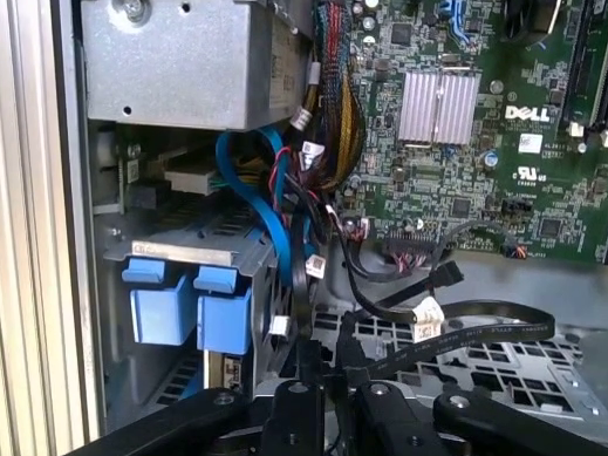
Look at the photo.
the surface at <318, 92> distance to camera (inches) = 11.6
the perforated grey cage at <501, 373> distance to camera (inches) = 11.3
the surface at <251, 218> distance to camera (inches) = 10.0
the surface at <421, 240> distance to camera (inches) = 12.3
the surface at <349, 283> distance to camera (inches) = 13.2
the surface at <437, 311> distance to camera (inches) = 9.1
